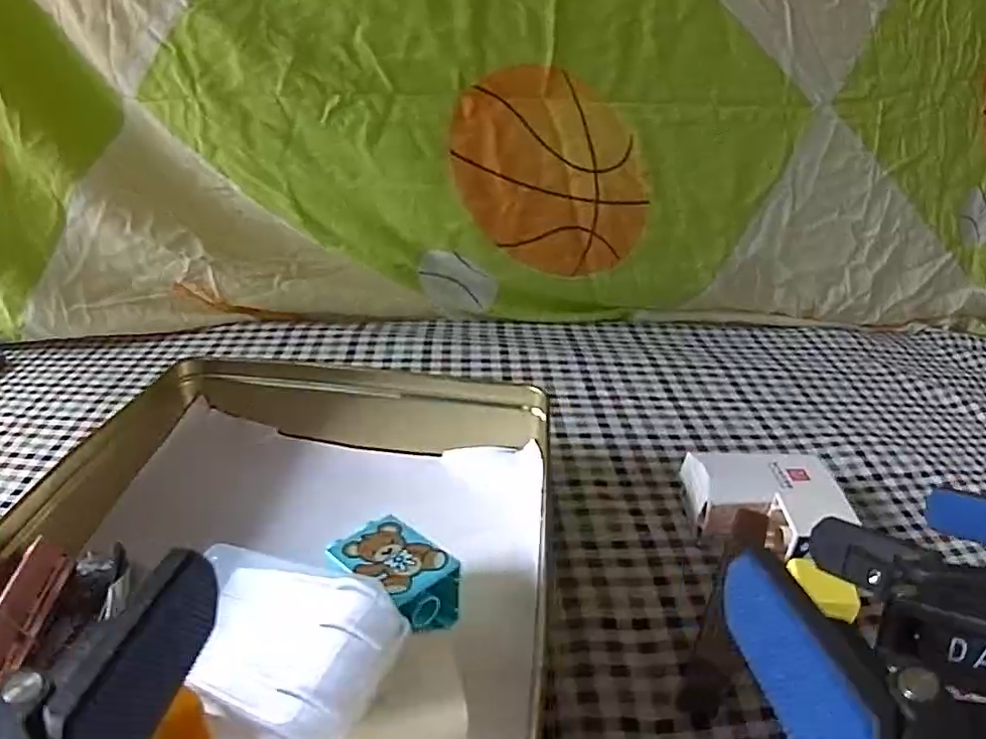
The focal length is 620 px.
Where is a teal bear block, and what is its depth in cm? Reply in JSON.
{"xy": [396, 562], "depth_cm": 20.1}
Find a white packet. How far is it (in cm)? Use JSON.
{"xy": [306, 646], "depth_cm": 15.3}
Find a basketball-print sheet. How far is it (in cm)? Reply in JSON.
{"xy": [486, 42], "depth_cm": 37.9}
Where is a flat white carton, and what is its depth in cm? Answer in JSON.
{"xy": [760, 481], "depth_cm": 26.5}
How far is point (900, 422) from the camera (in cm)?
36.7
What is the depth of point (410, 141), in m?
0.406
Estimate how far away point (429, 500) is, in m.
0.283
